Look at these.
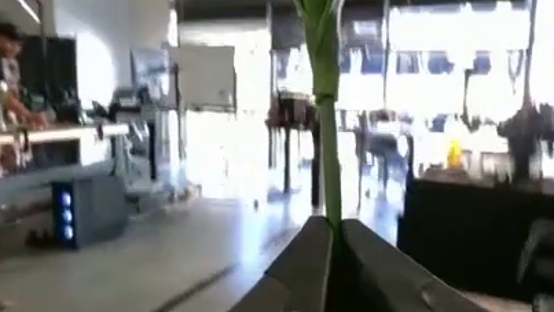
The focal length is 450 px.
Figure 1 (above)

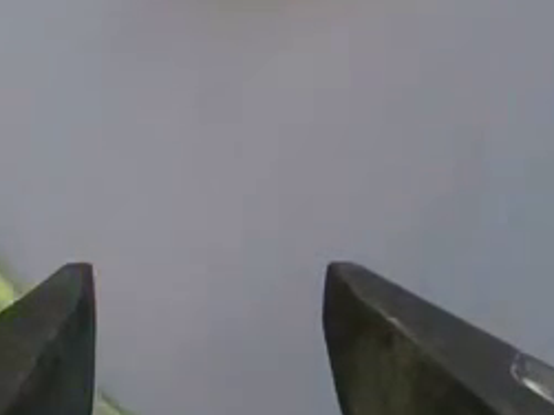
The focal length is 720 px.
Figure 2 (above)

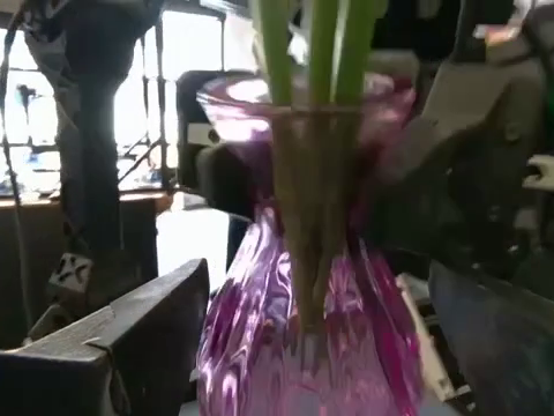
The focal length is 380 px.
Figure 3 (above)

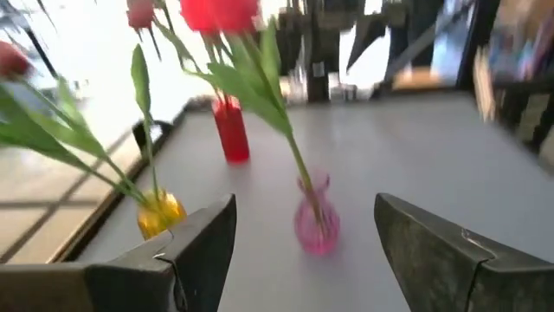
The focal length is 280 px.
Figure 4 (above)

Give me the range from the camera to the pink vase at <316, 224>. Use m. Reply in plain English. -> The z-distance from the camera to the pink vase at <316, 224> is 0.35 m.
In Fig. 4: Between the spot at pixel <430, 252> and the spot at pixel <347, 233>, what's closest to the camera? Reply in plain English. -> Between the spot at pixel <430, 252> and the spot at pixel <347, 233>, the one closer to the camera is the spot at pixel <430, 252>.
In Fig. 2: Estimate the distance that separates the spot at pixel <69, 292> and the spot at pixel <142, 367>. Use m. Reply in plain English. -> Measured in 3D, the distance from the spot at pixel <69, 292> to the spot at pixel <142, 367> is 0.25 m.
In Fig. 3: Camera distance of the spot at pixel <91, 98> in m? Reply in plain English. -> The spot at pixel <91, 98> is at a depth of 0.33 m.
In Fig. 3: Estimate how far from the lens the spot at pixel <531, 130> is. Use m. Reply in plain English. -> The spot at pixel <531, 130> lies at roughly 0.11 m from the camera.
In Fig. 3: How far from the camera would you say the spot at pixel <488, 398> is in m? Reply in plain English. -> Measured from the camera, the spot at pixel <488, 398> is 0.08 m away.
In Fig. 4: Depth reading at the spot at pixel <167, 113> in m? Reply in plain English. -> The camera is separated from the spot at pixel <167, 113> by 0.76 m.
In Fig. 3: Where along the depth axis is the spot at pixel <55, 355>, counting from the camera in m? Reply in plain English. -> The camera depth at the spot at pixel <55, 355> is 0.06 m.
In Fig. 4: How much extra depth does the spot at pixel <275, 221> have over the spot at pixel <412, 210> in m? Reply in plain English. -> The difference in camera distance, the spot at pixel <275, 221> minus the spot at pixel <412, 210>, is 0.34 m.
